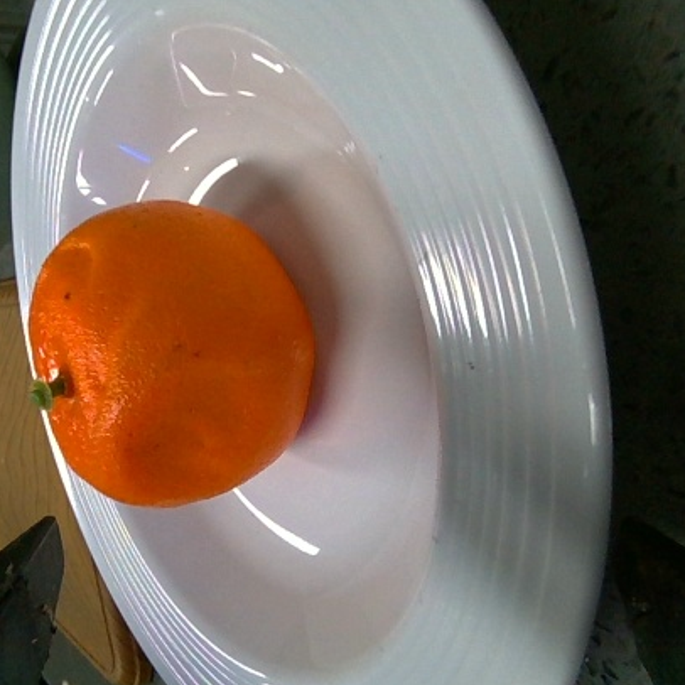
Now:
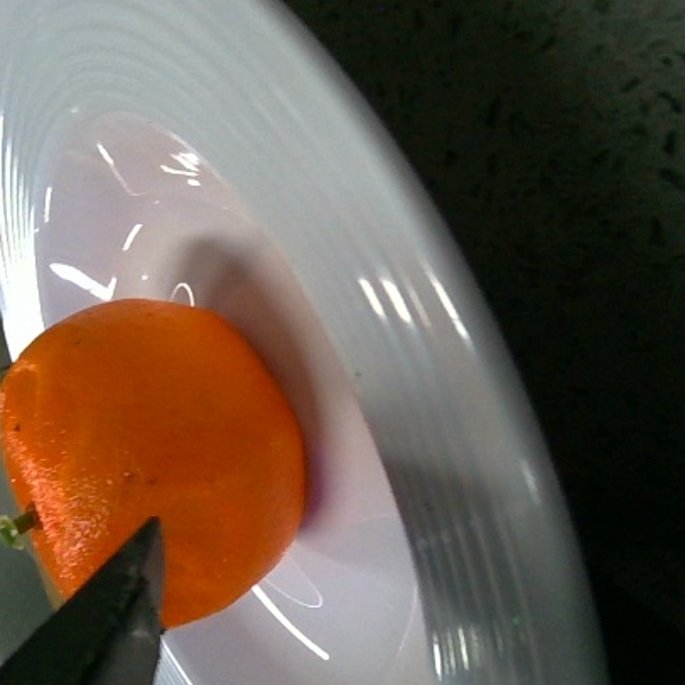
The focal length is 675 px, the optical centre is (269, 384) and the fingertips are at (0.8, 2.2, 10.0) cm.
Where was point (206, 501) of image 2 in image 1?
[237, 382]
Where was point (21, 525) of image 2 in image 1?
[53, 389]
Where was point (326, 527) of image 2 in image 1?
[320, 436]
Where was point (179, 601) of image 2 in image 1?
[192, 476]
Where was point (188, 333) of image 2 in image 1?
[233, 235]
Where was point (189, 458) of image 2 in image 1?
[230, 337]
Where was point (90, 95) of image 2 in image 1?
out of view
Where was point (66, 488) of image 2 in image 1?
[116, 350]
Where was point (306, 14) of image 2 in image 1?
out of view
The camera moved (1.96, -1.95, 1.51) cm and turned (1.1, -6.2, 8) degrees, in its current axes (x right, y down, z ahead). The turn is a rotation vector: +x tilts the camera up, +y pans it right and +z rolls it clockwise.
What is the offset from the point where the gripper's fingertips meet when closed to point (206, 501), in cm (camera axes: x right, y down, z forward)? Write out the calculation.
In image 1: (237, 382)
Lens distortion: small
Without the rotation = (237, 382) rotated by (-1.1, 6.2, -8) degrees = (311, 394)
Disparity in y = 394 − 501 = -107 px
Pixels from centre = 394 − 384 = 10 px
Depth = (focal length × move down − pixels from centre × move ahead) ÷ disparity = (675 × (-1.95) − 10 × 1.51) ÷ (-107) = (-1316.25 − 15.1) ÷ (-107) = -1331.35 ÷ (-107) = 12.4 cm
Right of the camera = (x − centre x) × depth ÷ focal length = (206 − 269) × 12.4 ÷ 675 = -1.2 cm
Down from the camera = (y − centre y) × depth ÷ focal length = (501 − 384) × 12.4 ÷ 675 = 2.1 cm
From the fingertips = (right, down, depth) − fingertips = (-1.2, 2.1, 12.4) − (0.8, 2.2, 10.0) = (-2.0, -0.1, 2.4) cm
Between the fingers? no
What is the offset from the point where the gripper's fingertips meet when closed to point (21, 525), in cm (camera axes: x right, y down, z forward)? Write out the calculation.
In image 1: (53, 389)
Lens distortion: small
Without the rotation = (53, 389) rotated by (-1.1, 6.2, -8) degrees = (134, 426)
Disparity in x = 134 − 21 = 113 px
Pixels from centre = 134 − 269 = -135 px
Depth = (focal length × move right − pixels from centre × move ahead) ÷ disparity = (675 × 1.96 − (-135) × 1.51) ÷ 113 = (1323 − (-203.85)) ÷ 113 = 1526.85 ÷ 113 = 13.5 cm
Right of the camera = (x − centre x) × depth ÷ focal length = (21 − 269) × 13.5 ÷ 675 = -5.0 cm
Down from the camera = (y − centre y) × depth ÷ focal length = (525 − 384) × 13.5 ÷ 675 = 2.8 cm
From the fingertips = (right, down, depth) − fingertips = (-5.0, 2.8, 13.5) − (0.8, 2.2, 10.0) = (-5.8, 0.6, 3.5) cm
Between the fingers? no
